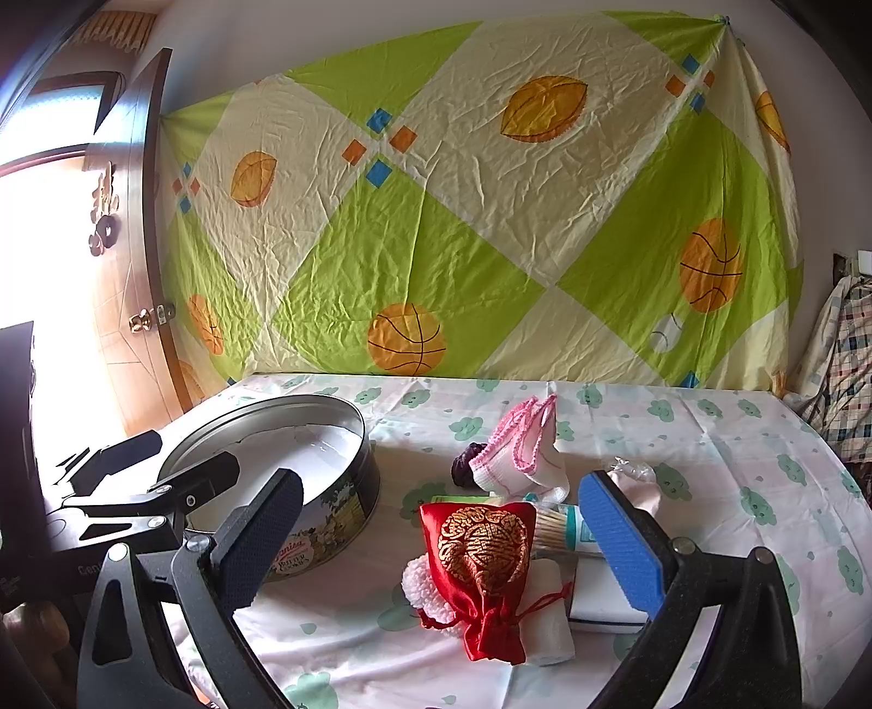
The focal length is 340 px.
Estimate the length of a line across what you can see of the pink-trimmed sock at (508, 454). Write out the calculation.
Physical size ≈ 7.9 cm
Opposite edges: (469, 461), (555, 448)
Size in the image = sqrt((555 - 469)^2 + (461 - 448)^2) = 87 px
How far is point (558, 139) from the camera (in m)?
0.39
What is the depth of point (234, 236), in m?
0.58
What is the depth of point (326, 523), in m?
0.25
